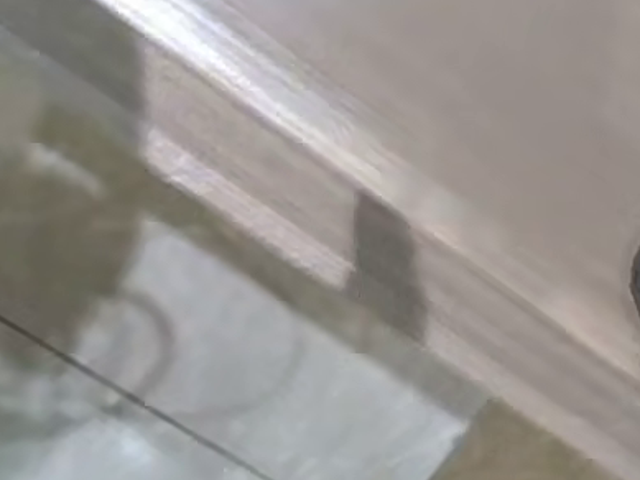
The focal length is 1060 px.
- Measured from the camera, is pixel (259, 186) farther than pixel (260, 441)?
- No.
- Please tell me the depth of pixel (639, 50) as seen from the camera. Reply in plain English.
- Somewhere near 17.1 in.
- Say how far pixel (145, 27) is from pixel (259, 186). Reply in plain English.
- roughly 2.8 in
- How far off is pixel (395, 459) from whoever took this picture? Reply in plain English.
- 27.3 in.
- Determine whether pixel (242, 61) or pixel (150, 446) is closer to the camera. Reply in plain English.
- Pixel (242, 61) is closer.
